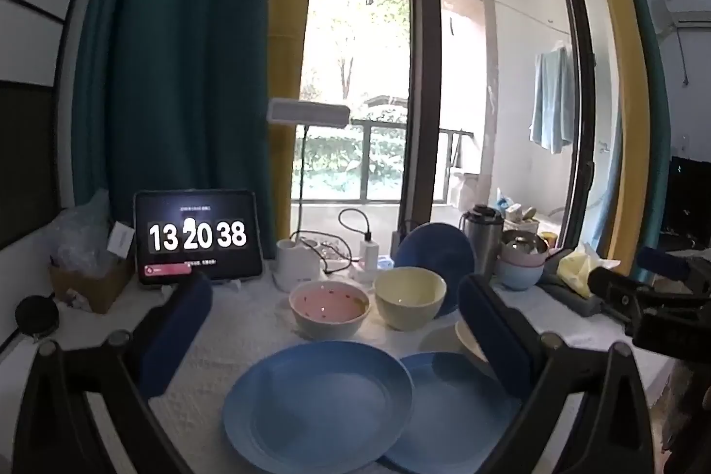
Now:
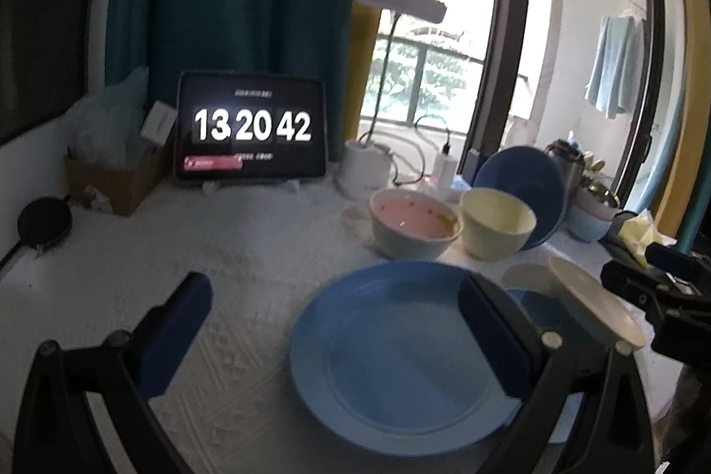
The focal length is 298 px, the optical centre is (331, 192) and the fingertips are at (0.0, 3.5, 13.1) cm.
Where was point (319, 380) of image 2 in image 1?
[244, 431]
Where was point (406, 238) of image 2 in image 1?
[319, 324]
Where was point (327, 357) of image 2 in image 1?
[252, 415]
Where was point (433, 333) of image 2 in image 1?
[341, 395]
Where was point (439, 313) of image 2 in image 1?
[347, 380]
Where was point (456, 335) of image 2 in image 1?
[363, 392]
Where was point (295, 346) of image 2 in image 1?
[227, 407]
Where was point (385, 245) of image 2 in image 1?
[306, 330]
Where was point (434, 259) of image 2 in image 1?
[348, 337]
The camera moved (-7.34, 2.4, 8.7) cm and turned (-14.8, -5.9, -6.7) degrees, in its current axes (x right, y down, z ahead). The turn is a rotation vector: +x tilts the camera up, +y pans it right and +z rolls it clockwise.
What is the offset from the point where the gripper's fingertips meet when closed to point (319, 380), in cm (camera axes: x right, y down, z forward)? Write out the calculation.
In image 1: (244, 431)
Lens distortion: too large to triangulate
Estimated depth ≈ 18.3 cm
Right of the camera ≈ -0.9 cm
Down from the camera ≈ 13.5 cm
From the fingertips = (right, down, depth) - fingertips = (-0.9, 13.5, 18.3) - (0.0, 3.5, 13.1) = (-0.9, 10.0, 5.2) cm
Is that point where the fingertips would close? no
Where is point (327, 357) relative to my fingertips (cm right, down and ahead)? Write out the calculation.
In image 1: (252, 415)
Lens distortion: too large to triangulate
Estimated depth ≈ 20.8 cm
Right of the camera ≈ -0.3 cm
Down from the camera ≈ 12.9 cm
From the fingertips = (right, down, depth) - fingertips = (-0.3, 12.9, 20.8) - (0.0, 3.5, 13.1) = (-0.3, 9.4, 7.7) cm
Is that point where the fingertips would close? no
